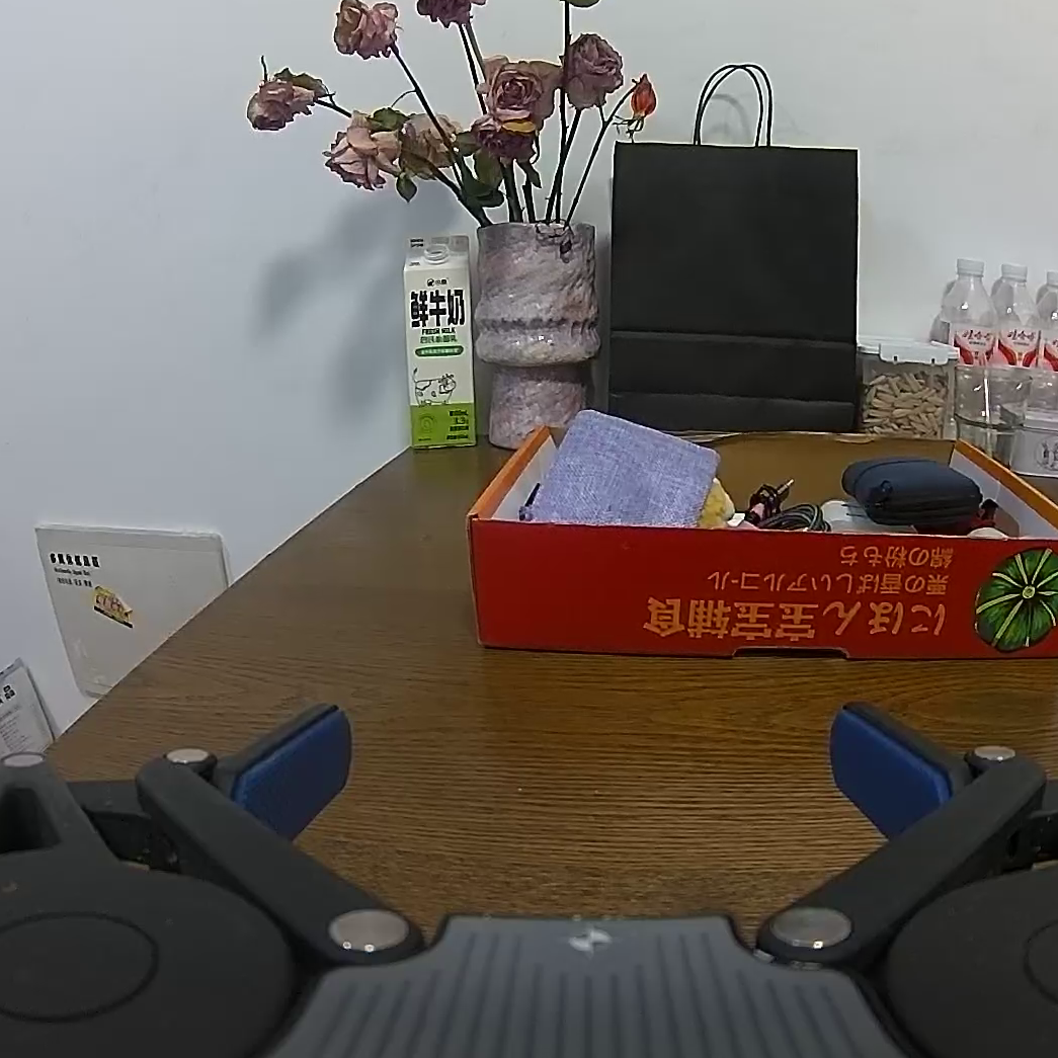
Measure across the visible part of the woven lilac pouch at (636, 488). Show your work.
True span ≈ 9.4 cm
Endpoints: (553, 461), (701, 509)
Apparent span = sqrt((701 - 553)^2 + (509 - 461)^2) = 156 px
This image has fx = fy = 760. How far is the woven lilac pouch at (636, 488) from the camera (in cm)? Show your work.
Distance from the camera = focal length * true span / apparent span = 760 * 9.4 / 156 = 45.8 cm
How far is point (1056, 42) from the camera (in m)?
0.67
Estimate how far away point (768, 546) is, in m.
0.35
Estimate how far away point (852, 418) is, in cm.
75.0
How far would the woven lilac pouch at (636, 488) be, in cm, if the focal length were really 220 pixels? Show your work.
Distance from the camera = focal length * true span / apparent span = 220 * 9.4 / 156 = 13.3 cm
